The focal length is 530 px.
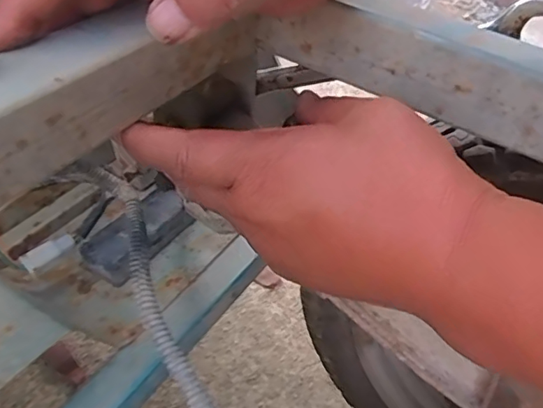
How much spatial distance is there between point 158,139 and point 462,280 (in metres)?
0.13

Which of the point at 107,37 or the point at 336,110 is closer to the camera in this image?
the point at 107,37

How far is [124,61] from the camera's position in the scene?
0.682 ft

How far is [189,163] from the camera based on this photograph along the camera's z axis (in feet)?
0.70

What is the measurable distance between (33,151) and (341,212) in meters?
0.11

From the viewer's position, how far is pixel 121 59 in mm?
205

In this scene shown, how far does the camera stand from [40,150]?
0.626 ft

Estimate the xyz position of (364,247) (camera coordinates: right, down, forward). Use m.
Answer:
(0.035, 0.016, 0.196)

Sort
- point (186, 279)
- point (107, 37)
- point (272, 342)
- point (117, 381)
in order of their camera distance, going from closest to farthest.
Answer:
point (107, 37) → point (117, 381) → point (186, 279) → point (272, 342)

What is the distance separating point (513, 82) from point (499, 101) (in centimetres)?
1.1

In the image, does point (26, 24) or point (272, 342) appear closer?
point (26, 24)

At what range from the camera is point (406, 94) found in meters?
0.26

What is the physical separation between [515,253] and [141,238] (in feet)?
0.67

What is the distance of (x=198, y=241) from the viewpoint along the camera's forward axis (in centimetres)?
40.5

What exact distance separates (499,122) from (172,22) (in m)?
0.15

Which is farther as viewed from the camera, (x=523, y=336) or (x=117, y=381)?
(x=117, y=381)

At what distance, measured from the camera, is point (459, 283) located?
182 mm

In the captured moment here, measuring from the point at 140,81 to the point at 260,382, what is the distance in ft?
1.54

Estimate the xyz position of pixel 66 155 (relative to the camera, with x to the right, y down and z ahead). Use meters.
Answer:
(-0.080, -0.019, 0.205)

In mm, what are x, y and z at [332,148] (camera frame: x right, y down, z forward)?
(23, -21, 200)

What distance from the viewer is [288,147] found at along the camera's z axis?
20.3cm

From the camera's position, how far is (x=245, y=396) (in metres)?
0.60

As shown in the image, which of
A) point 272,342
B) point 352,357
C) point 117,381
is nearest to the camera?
point 117,381
